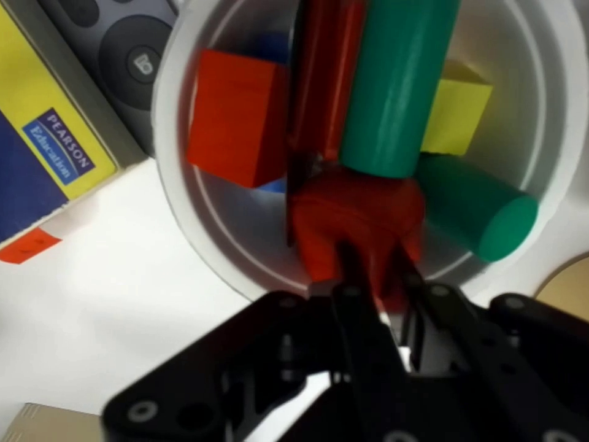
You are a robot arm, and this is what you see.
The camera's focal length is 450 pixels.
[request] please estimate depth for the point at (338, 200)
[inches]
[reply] Roughly 6 in from the viewpoint.
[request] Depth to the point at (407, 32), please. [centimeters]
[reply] The camera is 15 cm from the point at (407, 32).
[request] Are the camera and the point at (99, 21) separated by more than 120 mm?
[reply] yes
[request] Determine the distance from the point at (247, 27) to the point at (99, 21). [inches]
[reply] 3 in
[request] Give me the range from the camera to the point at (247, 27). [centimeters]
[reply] About 16 cm.
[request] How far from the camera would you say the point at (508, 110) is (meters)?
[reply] Approximately 0.18 m.
